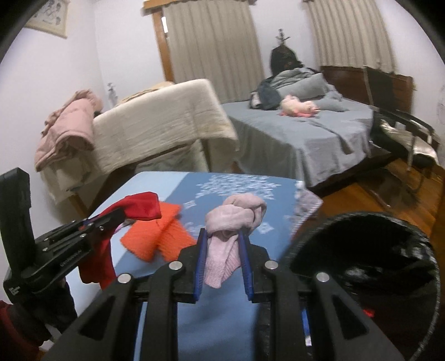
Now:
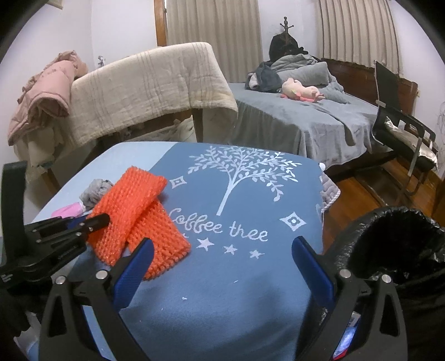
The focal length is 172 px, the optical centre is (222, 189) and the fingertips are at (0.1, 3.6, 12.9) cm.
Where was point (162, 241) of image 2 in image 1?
[180, 244]
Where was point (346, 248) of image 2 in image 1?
[297, 246]
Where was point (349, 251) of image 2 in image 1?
[297, 250]
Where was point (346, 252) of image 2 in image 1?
[296, 248]
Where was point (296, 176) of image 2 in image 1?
[274, 195]
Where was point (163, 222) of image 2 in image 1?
[180, 232]
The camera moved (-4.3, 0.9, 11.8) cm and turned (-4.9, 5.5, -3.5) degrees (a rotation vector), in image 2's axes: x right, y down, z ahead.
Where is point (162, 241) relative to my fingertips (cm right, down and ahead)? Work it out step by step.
Same point in image 1: (180, 244)
Lens distortion: too large to triangulate
Depth: about 17.4 cm
Right of the camera: about -6.7 cm
Down from the camera: about 5.7 cm
From the fingertips = (right, down, depth) - fingertips = (-6.7, 5.7, 17.4) - (0.1, 3.6, 12.9) = (-6.8, 2.1, 4.5) cm
Between the fingers? no
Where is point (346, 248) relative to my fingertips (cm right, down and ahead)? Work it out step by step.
Same point in image 1: (297, 246)
Lens distortion: too large to triangulate
Depth: about 13.9 cm
Right of the camera: about 13.3 cm
Down from the camera: about 6.4 cm
From the fingertips = (right, down, depth) - fingertips = (13.3, 6.4, 13.9) - (0.1, 3.6, 12.9) = (13.2, 2.8, 1.0) cm
Between the fingers? no
